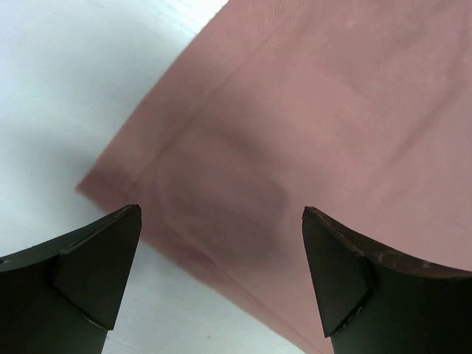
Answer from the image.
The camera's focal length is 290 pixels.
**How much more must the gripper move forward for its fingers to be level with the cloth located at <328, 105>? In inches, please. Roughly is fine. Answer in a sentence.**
The axial distance from the jaws to the cloth located at <328, 105> is 2 inches.

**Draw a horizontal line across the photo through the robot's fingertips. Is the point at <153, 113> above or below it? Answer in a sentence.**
In the photo, the point at <153, 113> is above the robot's fingertips.

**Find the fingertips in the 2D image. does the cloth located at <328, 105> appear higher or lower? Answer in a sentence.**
The cloth located at <328, 105> is higher in the 2D image.

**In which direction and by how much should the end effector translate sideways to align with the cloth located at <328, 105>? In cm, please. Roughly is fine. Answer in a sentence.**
Compared with the fingertips, the cloth located at <328, 105> sits off to the side by 6 centimeters to the right.

